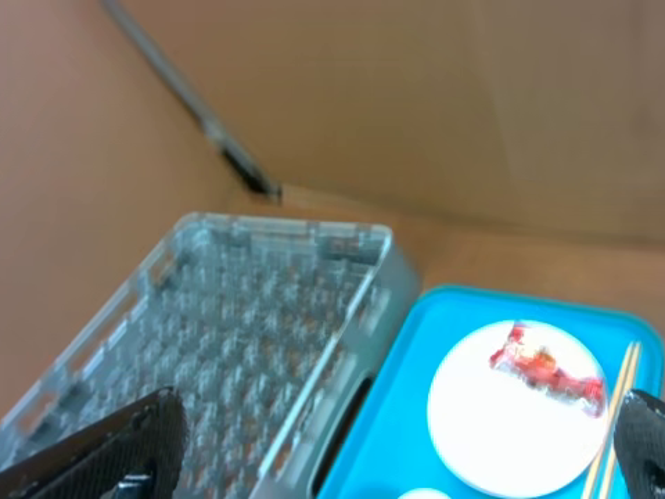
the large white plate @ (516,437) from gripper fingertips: 42.0 centimeters
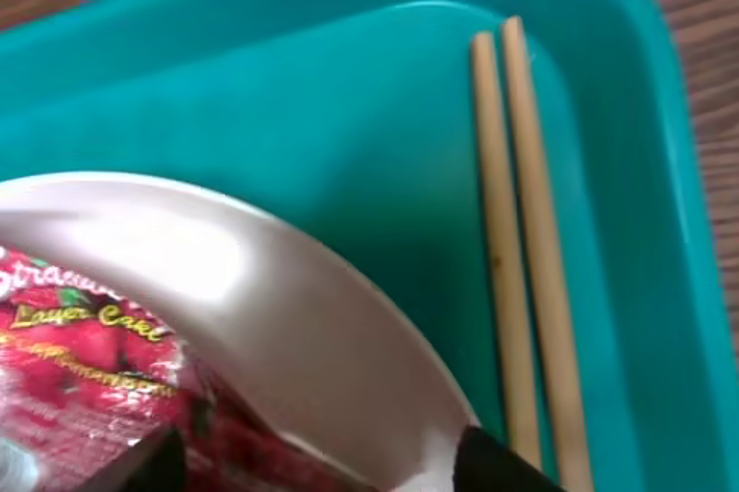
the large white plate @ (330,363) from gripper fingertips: 2.1 centimeters
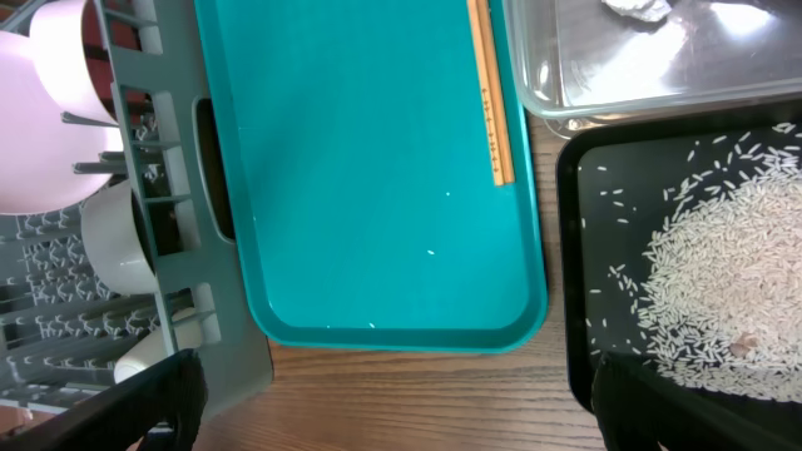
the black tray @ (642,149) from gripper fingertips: 24.7 centimeters
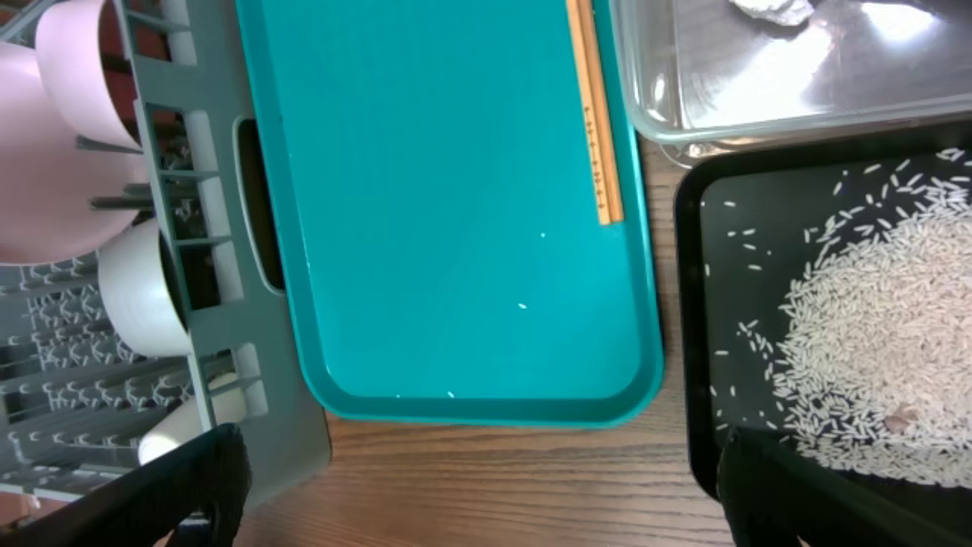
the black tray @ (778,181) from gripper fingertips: 24.6 centimeters
